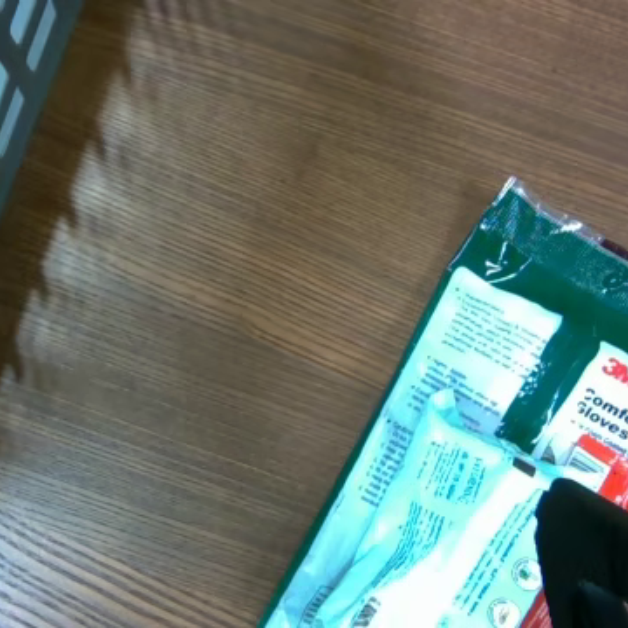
For alignment with the green-edged plastic packet, would you move the gripper left or right? Answer in a sentence.

Compared with the jaws, the green-edged plastic packet is off to the right.

How much does the wrist need to advance for the fingertips to be even with the green-edged plastic packet (cm)? A rough figure will do. Answer in a sentence.

Only counting the approach direction, the green-edged plastic packet is forward of the fingertip plane by 15 cm.

